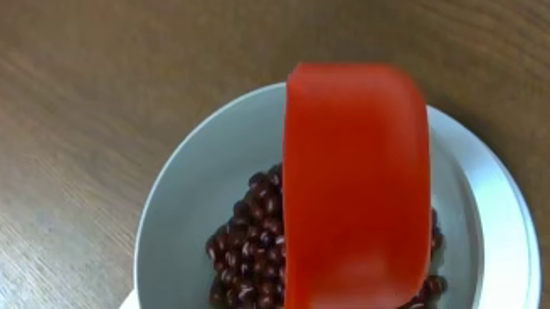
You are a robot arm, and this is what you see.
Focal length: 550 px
Operator: Is the separation between the spot at (121, 222) and the camera under 20 centimetres?
Robot: Nope.
Operator: What is the true 3D distance from the spot at (523, 74) to the spot at (121, 222), in cm? Round it. Spell it out.
Robot: Twenty-two centimetres.
Operator: How far away does the spot at (232, 64) sit from the point where this was shot, in cm? Round it. Spell it out.
Robot: Thirty-one centimetres.
Operator: does the spot at (493, 291) sit further than 30 centimetres away from the lens
Robot: Nope.
Operator: For the log: distance between the spot at (31, 251) and the spot at (126, 244), in cm? Round it. Spell it out.
Robot: Seven centimetres.
Operator: Please tell me the depth of the spot at (21, 64) as seen from the camera. Give it in cm. Round it. Spell it out.
Robot: Thirty-eight centimetres.
Operator: Is the separation between the spot at (31, 251) and the camera under 20 centimetres?
Robot: Nope.
